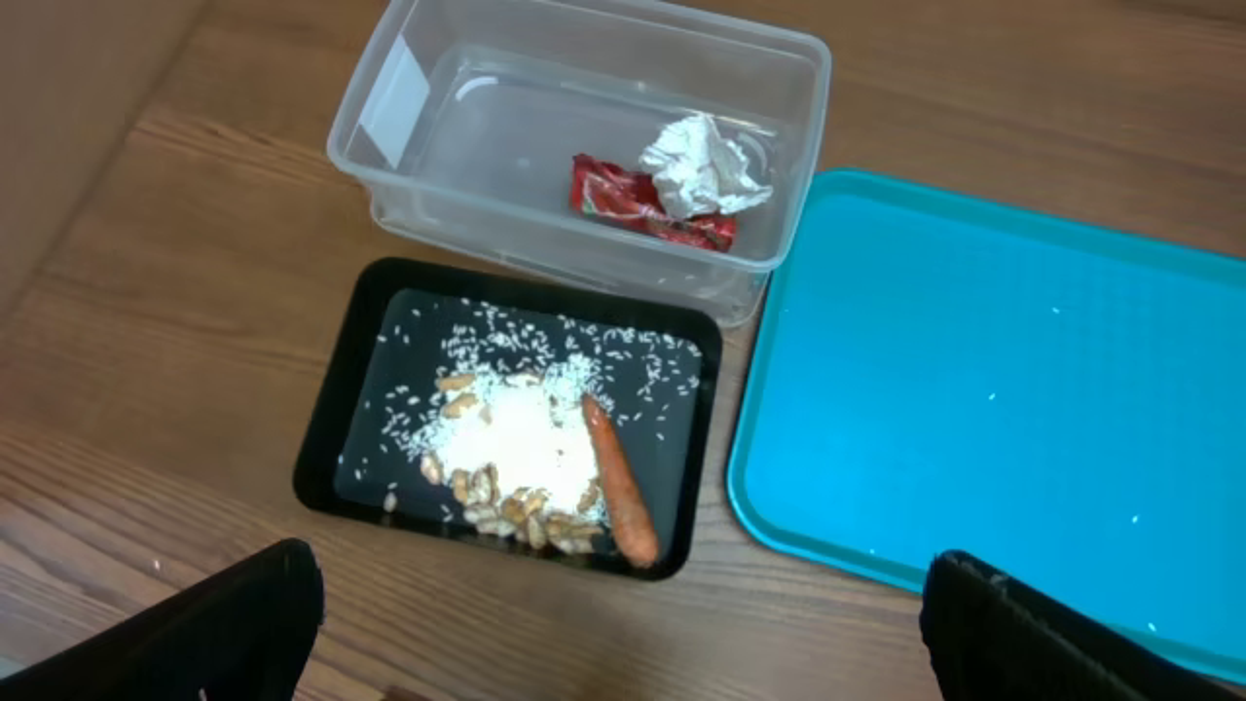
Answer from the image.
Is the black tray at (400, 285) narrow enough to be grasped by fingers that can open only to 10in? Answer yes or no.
Yes

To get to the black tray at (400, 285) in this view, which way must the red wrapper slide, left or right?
Left

